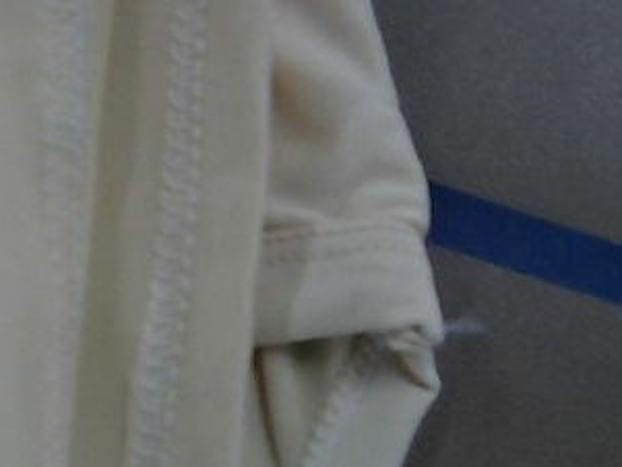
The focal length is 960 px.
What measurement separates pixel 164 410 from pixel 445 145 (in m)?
0.063

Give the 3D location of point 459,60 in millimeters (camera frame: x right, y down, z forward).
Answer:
(25, -29, 162)

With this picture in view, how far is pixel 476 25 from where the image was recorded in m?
0.163

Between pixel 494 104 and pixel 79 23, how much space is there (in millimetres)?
68

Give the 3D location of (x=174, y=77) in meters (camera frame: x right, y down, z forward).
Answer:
(-0.021, -0.024, 0.153)

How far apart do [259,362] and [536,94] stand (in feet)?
0.213

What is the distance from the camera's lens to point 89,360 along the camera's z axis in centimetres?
15.2

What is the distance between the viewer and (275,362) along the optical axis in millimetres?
155

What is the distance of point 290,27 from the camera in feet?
0.506

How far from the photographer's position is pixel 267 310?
15.0cm

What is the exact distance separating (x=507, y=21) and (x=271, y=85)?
0.043 meters

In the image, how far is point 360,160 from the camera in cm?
15.3

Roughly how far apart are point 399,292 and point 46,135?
60 mm

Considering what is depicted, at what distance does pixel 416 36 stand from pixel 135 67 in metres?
0.047

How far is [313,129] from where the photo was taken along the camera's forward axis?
0.153m

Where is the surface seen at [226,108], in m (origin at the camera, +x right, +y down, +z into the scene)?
(-0.013, -0.019, 0.152)

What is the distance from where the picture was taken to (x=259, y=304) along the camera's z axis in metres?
0.150

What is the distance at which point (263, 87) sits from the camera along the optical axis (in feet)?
0.495
